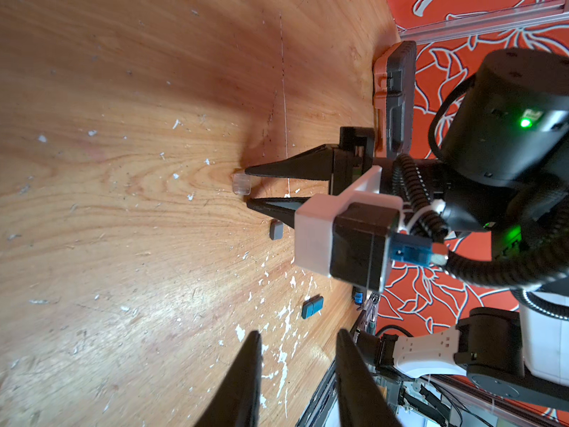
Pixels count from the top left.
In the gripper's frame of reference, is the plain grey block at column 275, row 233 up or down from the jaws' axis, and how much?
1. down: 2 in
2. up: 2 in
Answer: 1
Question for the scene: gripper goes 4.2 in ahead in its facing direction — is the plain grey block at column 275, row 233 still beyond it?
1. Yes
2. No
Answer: 1
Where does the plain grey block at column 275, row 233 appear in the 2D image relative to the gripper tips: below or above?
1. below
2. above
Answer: 2
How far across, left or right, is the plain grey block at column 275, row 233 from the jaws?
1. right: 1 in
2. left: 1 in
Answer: 2
